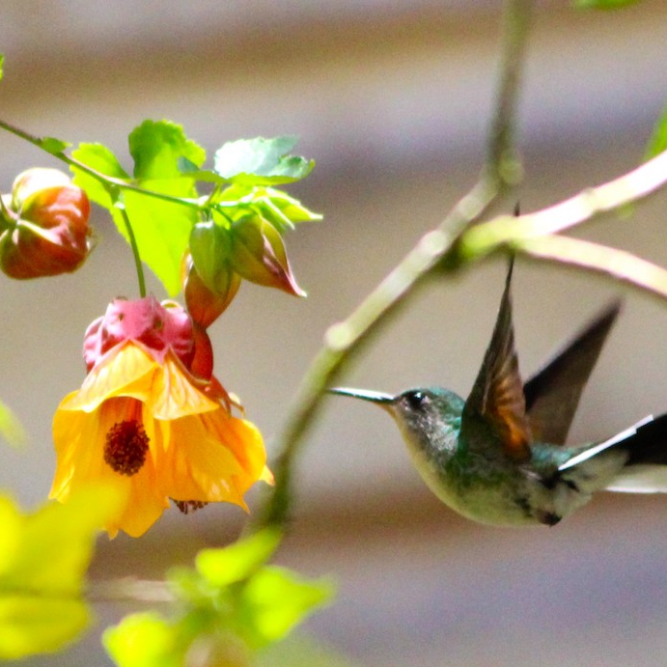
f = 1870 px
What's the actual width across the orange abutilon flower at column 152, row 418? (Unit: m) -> 0.046 metres
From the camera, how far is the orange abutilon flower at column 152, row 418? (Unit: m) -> 0.381 metres
